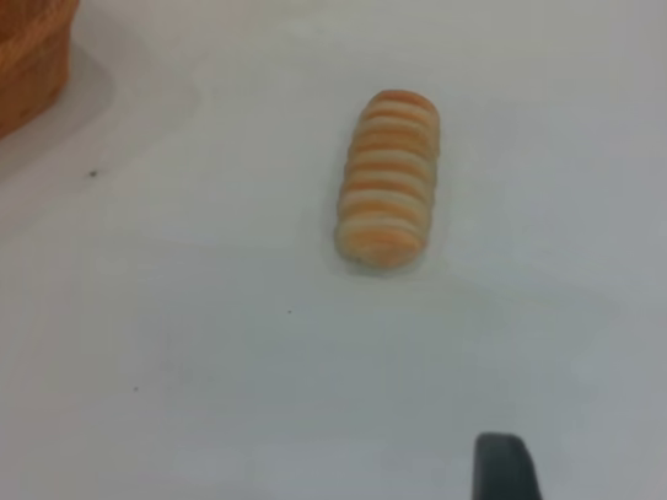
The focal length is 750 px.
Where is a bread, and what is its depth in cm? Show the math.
Position in the image: (386, 203)
Opposite edges: (345, 174), (436, 185)
Size in pixels = sqrt((436 - 345)^2 + (185 - 174)^2) = 92 px
True size ≈ 6.2 cm
Depth = focal length * true size / size in pixels = 750 * 6.2 / 92 = 50.5 cm
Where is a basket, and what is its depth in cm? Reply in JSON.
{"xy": [25, 33], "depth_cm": 48.1}
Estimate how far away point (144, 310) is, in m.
0.481
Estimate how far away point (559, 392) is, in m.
0.469
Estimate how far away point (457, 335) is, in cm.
48.5
